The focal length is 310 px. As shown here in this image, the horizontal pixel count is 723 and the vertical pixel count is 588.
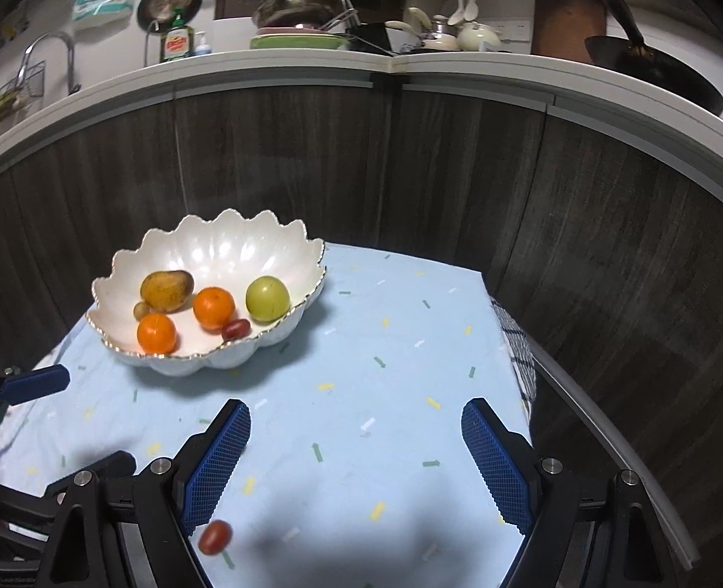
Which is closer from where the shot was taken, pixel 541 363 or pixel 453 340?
pixel 453 340

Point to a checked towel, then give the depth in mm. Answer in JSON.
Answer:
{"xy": [516, 353], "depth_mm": 318}

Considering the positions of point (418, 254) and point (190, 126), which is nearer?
point (190, 126)

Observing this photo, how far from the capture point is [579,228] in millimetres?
300

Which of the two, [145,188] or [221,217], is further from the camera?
[145,188]

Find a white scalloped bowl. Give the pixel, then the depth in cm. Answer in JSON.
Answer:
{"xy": [231, 248], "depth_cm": 40.9}

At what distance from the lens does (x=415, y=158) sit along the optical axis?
56.1 centimetres

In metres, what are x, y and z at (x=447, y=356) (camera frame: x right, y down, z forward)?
(0.090, 0.064, 0.305)

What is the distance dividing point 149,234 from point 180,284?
124mm

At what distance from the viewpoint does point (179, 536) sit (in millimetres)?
41

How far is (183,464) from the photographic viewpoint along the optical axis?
6.6cm

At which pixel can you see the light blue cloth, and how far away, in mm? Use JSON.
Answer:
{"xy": [401, 348], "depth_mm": 313}

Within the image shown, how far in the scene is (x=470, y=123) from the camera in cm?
41.1

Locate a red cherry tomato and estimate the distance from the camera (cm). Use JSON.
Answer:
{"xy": [215, 536], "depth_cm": 13.8}

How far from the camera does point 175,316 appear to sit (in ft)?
1.04

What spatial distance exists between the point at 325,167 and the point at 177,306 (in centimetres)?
43.5

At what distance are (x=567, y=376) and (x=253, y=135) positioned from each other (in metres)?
0.67

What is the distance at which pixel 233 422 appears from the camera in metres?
0.09

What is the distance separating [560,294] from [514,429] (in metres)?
0.21

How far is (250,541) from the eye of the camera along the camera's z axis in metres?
0.15

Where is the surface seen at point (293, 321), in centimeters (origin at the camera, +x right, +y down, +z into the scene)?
(-5.9, 2.4, 26.3)
